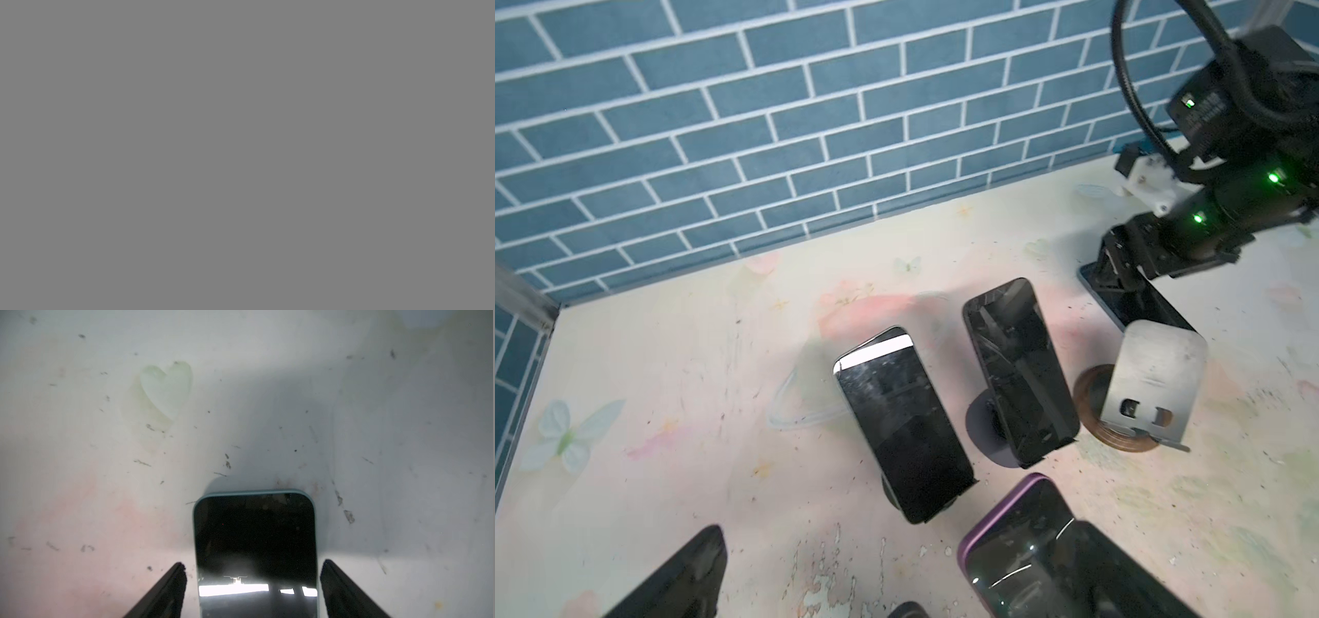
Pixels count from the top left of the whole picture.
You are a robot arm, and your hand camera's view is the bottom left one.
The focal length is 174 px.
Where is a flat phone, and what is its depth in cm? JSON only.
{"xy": [255, 528], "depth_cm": 10.1}
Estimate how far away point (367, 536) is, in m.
0.108
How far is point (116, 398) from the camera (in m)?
0.112
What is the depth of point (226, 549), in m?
0.103
